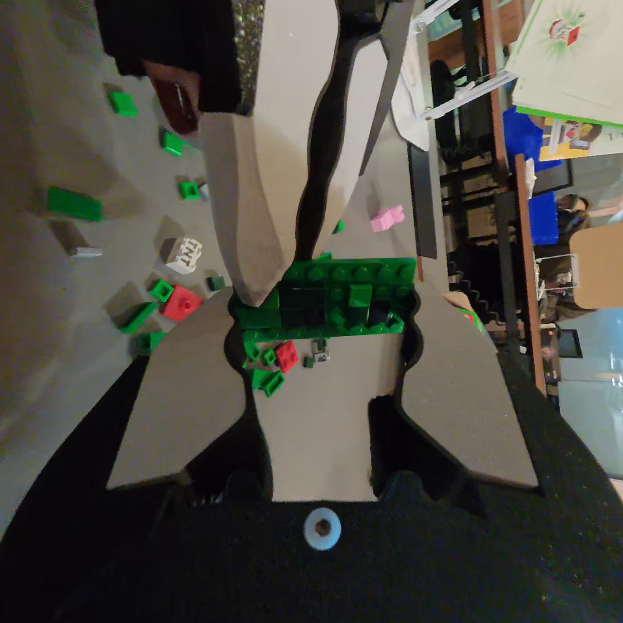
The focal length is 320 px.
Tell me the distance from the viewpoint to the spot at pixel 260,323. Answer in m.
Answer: 0.117 m
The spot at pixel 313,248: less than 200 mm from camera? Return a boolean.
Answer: true
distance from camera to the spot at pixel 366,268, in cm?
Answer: 10.8 cm
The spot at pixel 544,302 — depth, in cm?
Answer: 160.5 cm
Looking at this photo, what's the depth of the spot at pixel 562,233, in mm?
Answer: 1440 mm
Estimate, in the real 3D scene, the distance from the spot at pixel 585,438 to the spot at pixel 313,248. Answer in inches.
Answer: 167.4 in
